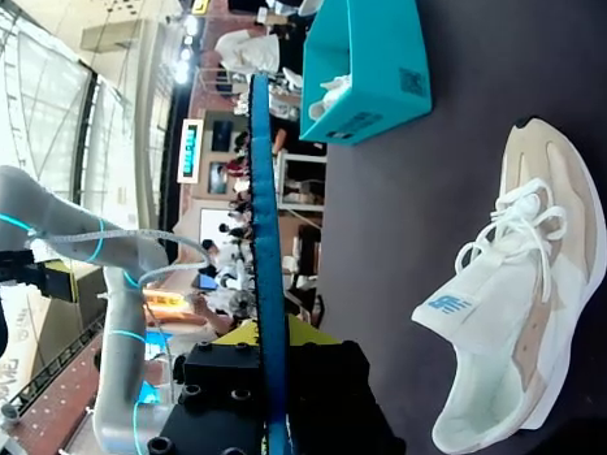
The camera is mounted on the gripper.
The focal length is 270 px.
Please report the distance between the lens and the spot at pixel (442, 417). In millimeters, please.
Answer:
Roughly 171 mm
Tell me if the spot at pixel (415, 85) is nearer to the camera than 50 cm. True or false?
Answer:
True
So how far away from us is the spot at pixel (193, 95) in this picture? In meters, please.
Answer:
Roughly 5.897 m
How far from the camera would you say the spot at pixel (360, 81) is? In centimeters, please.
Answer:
Roughly 33.5 cm
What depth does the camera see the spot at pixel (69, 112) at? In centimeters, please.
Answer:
Roughly 376.4 cm
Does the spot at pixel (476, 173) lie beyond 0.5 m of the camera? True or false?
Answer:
False
